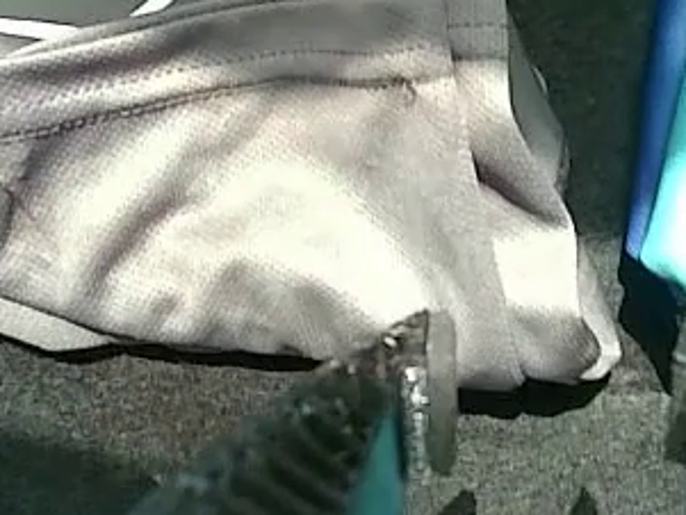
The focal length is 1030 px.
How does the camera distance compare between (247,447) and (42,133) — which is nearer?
(247,447)

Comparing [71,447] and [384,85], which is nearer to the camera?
[384,85]

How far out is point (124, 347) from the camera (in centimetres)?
28.0

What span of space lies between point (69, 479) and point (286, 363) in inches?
2.48

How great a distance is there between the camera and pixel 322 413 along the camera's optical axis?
11.7 centimetres

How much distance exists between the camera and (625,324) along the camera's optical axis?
26.9 centimetres

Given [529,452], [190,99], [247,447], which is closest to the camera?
[247,447]

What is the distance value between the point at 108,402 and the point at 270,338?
6.0 centimetres

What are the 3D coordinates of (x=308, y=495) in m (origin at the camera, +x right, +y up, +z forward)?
(-0.003, -0.023, 0.104)

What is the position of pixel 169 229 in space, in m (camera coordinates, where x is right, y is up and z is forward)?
(-0.039, 0.007, 0.245)

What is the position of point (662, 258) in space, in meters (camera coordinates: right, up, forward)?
(0.074, -0.001, 0.234)

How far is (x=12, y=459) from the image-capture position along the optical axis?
0.29 meters

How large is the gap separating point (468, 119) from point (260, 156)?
47mm

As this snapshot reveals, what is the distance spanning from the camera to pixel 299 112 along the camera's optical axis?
0.752 ft

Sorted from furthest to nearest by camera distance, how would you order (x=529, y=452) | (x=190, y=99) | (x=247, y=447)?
(x=529, y=452), (x=190, y=99), (x=247, y=447)

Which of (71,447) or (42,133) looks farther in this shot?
(71,447)

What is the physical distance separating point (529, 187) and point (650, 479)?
0.315ft

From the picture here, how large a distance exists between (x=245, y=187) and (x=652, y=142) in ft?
0.33

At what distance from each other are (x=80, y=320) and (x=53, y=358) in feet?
0.11

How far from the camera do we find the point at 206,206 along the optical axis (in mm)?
242

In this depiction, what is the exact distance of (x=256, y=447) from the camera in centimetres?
11.1

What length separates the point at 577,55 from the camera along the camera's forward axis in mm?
259

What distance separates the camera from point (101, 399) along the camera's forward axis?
0.925 feet
